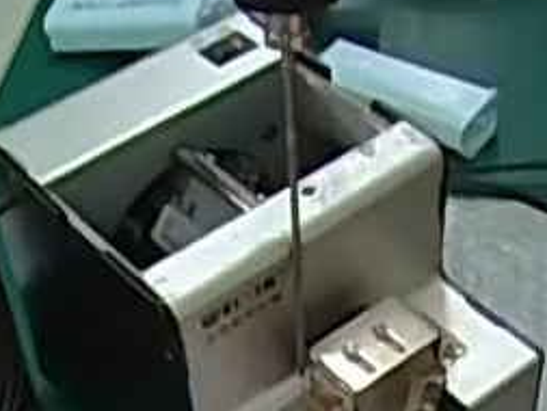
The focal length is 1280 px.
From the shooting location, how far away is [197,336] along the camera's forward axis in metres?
0.42

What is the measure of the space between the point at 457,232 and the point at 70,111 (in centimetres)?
21.3

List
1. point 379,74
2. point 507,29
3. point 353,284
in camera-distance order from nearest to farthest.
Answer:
point 353,284
point 379,74
point 507,29

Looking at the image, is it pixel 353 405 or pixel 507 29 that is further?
pixel 507 29

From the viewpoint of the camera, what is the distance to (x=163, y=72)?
1.663 feet

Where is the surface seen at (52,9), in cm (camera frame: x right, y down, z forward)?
(-13.0, -11.5, 76.6)

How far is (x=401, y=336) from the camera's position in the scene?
0.45 metres

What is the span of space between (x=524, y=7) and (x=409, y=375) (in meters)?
0.43

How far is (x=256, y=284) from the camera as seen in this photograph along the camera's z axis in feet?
1.41

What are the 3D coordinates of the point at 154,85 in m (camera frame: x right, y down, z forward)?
(-0.046, -0.047, 0.506)

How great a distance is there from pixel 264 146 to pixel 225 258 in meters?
0.12

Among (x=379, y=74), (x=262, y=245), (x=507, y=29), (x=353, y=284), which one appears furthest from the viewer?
(x=507, y=29)

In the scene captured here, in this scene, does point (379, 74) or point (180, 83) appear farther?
point (379, 74)

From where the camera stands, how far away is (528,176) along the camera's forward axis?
650 mm

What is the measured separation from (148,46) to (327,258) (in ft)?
1.16

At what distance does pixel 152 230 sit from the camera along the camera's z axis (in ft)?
1.62

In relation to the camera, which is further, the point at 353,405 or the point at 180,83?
the point at 180,83

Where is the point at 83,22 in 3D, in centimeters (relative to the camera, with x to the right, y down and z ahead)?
(-11.1, -10.6, 76.2)

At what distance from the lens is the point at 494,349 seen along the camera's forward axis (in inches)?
18.74

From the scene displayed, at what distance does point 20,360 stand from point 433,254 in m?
0.18

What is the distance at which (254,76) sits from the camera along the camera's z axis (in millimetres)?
502

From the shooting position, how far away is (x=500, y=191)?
0.62 m
